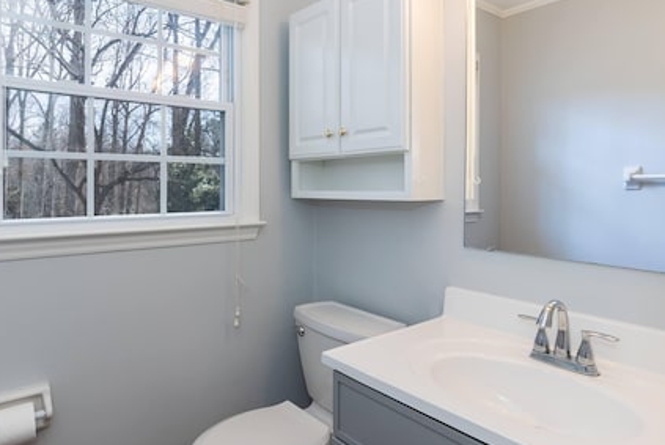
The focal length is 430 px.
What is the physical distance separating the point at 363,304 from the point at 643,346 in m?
0.92

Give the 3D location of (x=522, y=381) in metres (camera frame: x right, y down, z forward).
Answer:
(0.48, 0.40, 1.21)

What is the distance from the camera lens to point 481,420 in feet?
2.89

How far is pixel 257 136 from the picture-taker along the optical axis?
1.77 m

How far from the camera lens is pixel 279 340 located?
1936 millimetres

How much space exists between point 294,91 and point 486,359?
119 cm

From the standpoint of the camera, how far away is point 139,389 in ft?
5.02

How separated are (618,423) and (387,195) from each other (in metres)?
0.83

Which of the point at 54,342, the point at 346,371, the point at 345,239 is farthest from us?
the point at 345,239

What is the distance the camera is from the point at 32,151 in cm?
129

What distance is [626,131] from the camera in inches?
46.5

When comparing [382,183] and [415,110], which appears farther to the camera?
[382,183]

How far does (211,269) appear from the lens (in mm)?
1690

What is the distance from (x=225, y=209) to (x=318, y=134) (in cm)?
50

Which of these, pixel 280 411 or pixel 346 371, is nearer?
pixel 346 371

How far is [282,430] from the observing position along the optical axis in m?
1.51

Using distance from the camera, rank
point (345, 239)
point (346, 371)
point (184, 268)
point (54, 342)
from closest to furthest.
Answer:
point (346, 371) → point (54, 342) → point (184, 268) → point (345, 239)

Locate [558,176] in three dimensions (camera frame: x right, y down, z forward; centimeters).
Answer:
(64, -14, 132)

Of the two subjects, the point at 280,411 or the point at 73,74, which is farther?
the point at 280,411

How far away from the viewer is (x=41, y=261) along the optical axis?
1293mm

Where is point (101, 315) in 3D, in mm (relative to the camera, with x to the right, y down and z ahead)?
(-799, 318, 1425)

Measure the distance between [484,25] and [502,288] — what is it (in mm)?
833

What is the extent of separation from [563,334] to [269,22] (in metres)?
1.55
